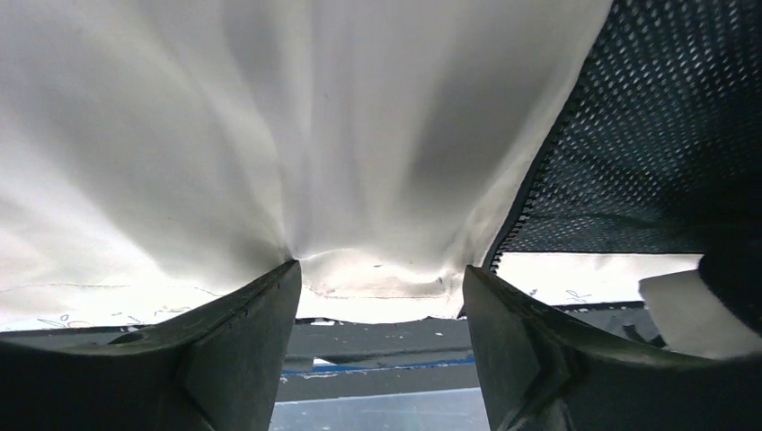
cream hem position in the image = (x=377, y=287)
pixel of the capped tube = no capped tube in this image
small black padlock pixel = not in this picture
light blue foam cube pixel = not in view
